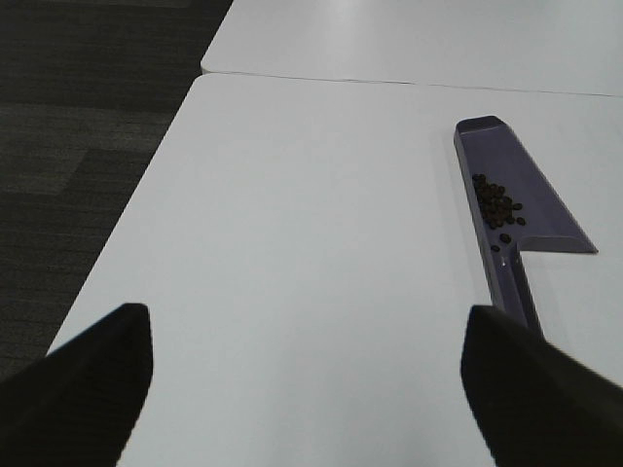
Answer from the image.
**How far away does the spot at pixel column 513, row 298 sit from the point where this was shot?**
Maybe 433 millimeters.

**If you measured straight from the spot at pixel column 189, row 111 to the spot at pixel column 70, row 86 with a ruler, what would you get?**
Looks like 1603 millimeters.

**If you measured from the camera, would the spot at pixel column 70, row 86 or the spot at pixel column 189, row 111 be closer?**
It looks like the spot at pixel column 189, row 111 is nearer.

